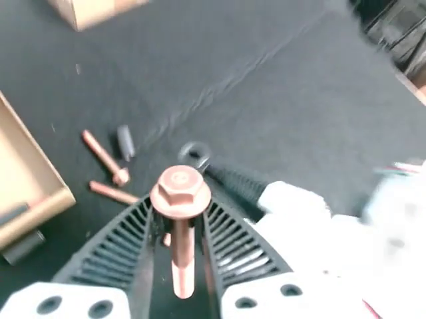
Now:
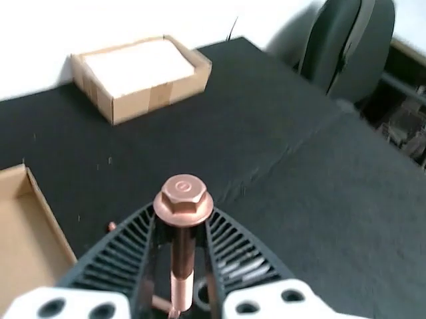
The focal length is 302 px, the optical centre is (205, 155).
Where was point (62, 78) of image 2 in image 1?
out of view
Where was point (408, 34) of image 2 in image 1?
out of view
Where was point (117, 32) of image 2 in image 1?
out of view
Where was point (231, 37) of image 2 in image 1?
out of view
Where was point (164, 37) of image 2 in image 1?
out of view
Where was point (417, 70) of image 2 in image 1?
out of view
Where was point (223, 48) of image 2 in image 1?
out of view
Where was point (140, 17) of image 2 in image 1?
out of view
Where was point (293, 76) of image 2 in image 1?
out of view
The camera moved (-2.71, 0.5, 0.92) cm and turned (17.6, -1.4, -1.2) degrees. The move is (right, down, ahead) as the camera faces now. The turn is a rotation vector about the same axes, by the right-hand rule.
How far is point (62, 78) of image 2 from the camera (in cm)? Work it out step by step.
Match in image 1: out of view, so can't triangulate
Depth by eye ≈ 47.7 cm
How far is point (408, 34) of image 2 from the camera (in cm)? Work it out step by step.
Match in image 1: out of view, so can't triangulate
Depth by eye ≈ 111.0 cm
